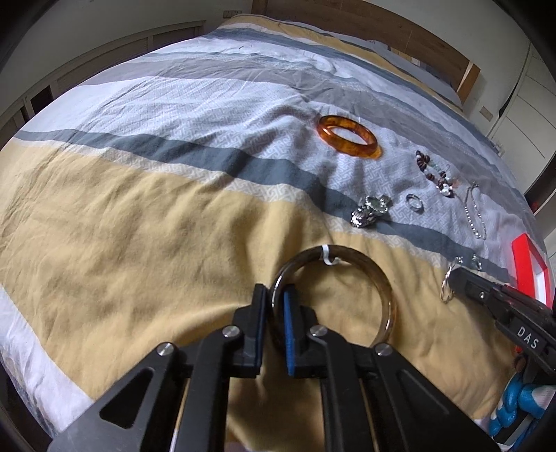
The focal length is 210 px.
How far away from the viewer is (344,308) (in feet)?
0.37

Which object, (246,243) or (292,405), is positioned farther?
(246,243)

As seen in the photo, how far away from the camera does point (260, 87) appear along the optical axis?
0.820 ft

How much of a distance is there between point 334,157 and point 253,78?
0.21 m

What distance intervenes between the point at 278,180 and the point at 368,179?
9.5 cm

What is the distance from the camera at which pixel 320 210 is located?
6.00 inches

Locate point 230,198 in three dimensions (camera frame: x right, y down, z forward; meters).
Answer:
(-0.030, -0.025, 0.143)

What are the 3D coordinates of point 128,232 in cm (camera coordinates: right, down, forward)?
(-9.9, -0.1, 12.0)

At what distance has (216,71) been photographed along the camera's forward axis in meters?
0.28

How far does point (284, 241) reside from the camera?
127 mm

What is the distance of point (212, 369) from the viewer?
5.6 centimetres

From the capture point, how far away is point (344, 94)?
1.008 feet

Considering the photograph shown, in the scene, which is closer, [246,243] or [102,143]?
[246,243]

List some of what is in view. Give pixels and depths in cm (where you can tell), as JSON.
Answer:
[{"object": "striped bedspread", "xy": [139, 226], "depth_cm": 12.4}, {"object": "blue-and-white glove", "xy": [528, 398]}, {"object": "dark tortoiseshell bangle", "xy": [348, 275]}, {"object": "red-rimmed box", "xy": [528, 264]}]

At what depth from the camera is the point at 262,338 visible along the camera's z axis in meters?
0.08

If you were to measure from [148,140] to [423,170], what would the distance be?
1.043 feet

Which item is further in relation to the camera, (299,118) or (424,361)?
(299,118)
